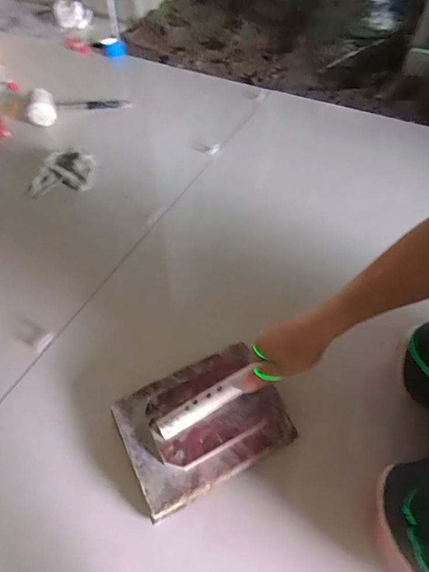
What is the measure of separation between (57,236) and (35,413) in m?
0.394

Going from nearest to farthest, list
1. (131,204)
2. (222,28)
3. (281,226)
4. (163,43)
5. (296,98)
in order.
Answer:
(131,204), (281,226), (296,98), (163,43), (222,28)

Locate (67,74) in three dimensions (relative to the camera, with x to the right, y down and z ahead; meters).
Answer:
(-0.582, -0.839, 1.421)

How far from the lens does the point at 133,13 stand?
1519 mm

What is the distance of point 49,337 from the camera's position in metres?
0.609

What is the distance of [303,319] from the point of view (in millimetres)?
461

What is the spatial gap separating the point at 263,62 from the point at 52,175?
1.020 meters

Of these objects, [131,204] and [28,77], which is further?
[28,77]

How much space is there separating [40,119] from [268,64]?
90.3 centimetres

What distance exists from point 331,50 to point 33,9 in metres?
1.283

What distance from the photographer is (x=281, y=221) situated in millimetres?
1010

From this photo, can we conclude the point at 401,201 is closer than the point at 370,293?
No

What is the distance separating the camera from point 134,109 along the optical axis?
1.059m

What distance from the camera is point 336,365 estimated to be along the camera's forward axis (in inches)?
23.75

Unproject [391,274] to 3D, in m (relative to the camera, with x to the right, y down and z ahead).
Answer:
(0.201, -0.013, 0.406)

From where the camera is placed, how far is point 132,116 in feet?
3.523

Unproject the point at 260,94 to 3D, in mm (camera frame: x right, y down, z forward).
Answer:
(159, -666, 1242)

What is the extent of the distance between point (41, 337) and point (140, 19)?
1.542 meters

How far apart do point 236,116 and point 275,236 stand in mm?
687

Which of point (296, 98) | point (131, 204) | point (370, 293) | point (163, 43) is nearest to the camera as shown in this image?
point (370, 293)

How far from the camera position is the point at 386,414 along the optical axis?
565mm

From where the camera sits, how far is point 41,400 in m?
0.563

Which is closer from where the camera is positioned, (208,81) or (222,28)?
(208,81)
